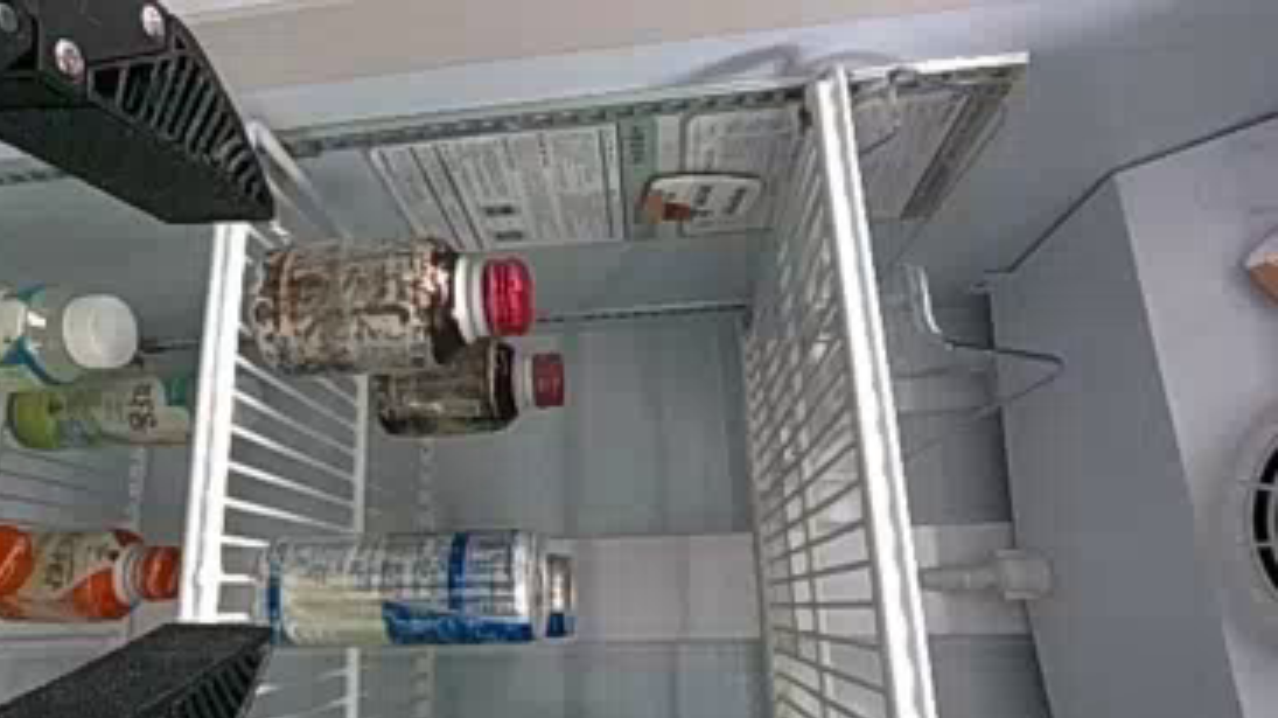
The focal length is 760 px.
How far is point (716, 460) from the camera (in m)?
0.648
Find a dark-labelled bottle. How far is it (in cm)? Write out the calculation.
Location: (467, 397)
Endpoints: (380, 422), (562, 361)
Span in the image = sqrt((562 - 380)^2 + (422 - 361)^2) = 192 px
Physical span: about 13.0 cm
Depth = focal length * physical span / span in the image = 760 * 13.0 / 192 = 51.5 cm
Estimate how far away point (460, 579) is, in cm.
34.2
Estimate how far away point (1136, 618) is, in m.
0.449
